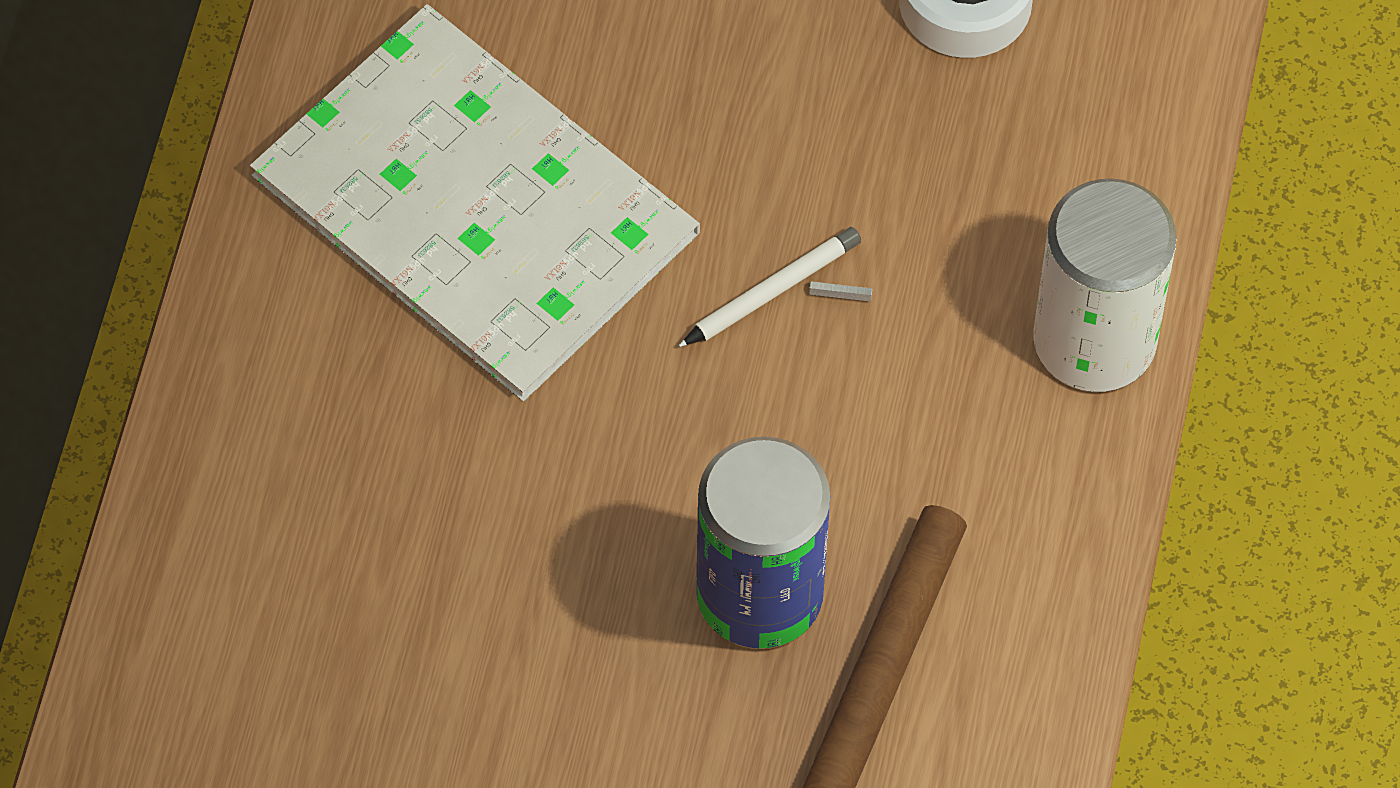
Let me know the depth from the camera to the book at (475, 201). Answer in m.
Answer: 2.80
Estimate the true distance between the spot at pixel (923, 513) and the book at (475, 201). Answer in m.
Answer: 0.30
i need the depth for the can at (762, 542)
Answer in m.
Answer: 2.58
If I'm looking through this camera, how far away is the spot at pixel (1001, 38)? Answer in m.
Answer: 2.84
